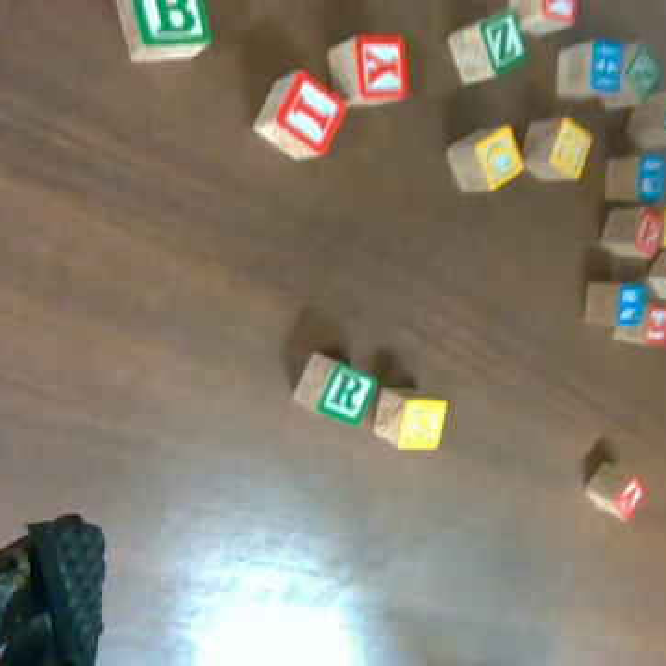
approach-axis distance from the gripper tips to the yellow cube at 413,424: 233 mm
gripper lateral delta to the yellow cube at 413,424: right: 9 mm
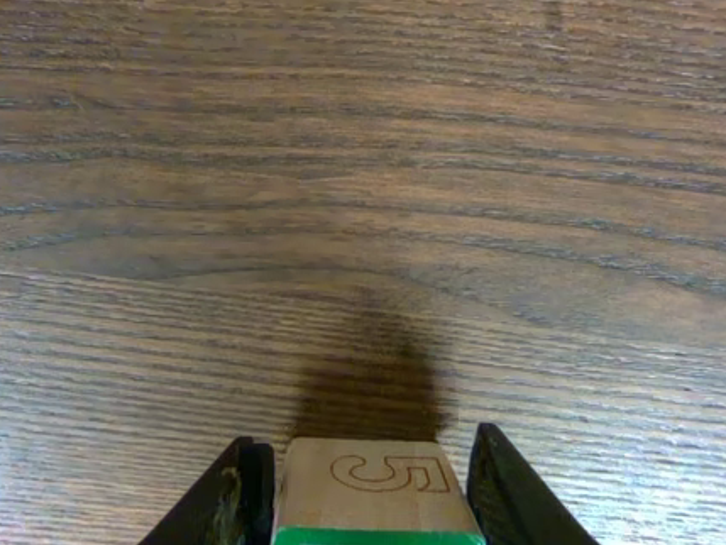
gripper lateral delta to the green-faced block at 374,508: right: 4 mm
